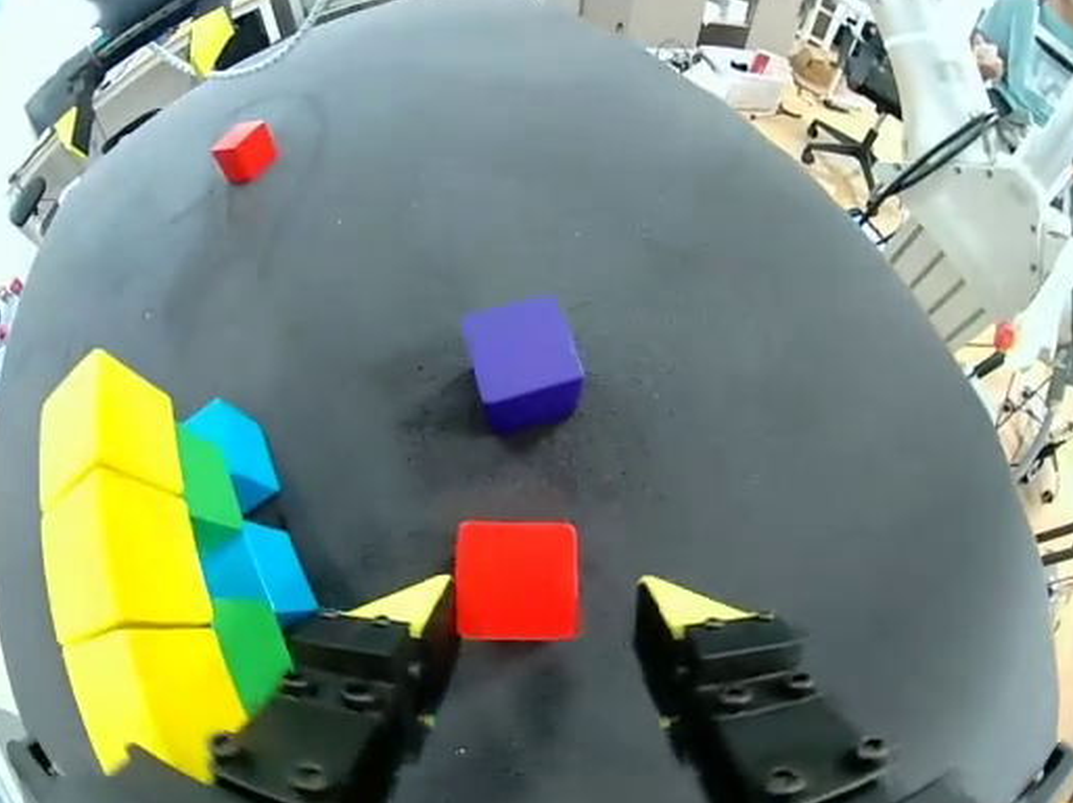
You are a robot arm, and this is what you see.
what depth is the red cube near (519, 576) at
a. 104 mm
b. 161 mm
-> a.
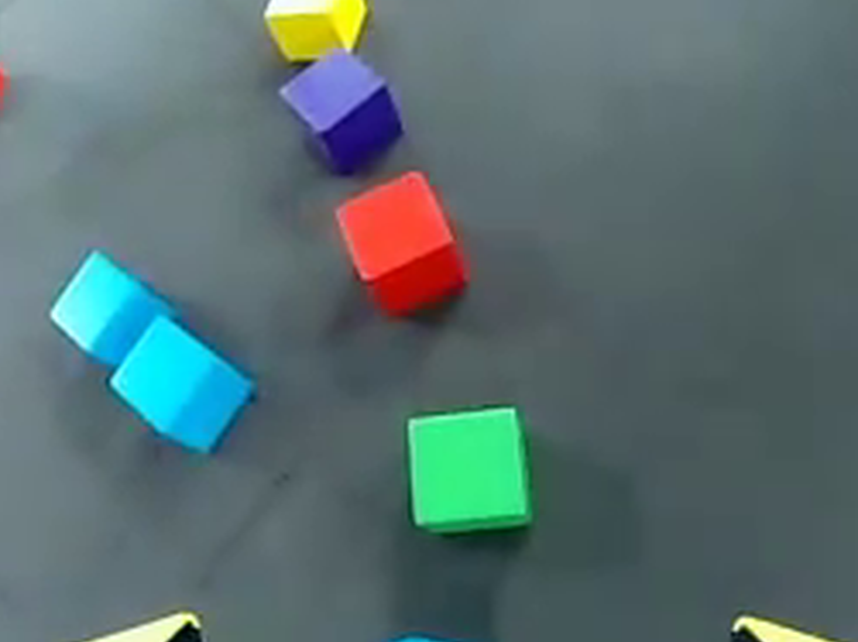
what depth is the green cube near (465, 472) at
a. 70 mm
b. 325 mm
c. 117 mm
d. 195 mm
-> d.
